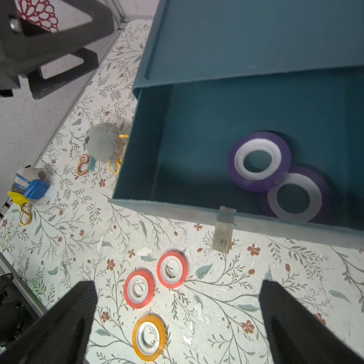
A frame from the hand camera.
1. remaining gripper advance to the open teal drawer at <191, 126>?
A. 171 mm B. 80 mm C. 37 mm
A
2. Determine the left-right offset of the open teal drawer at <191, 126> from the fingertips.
right 14 mm
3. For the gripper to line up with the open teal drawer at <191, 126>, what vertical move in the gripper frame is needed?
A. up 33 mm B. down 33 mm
A
